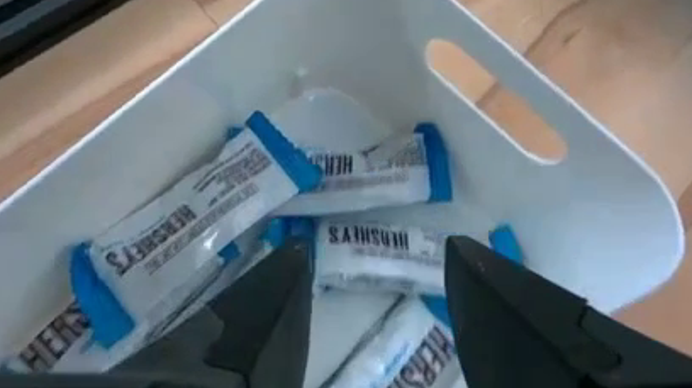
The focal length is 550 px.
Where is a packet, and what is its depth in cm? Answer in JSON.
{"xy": [150, 261], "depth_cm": 17.5}
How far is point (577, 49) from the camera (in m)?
0.272
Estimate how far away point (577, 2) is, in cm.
28.2
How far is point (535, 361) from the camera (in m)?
0.069
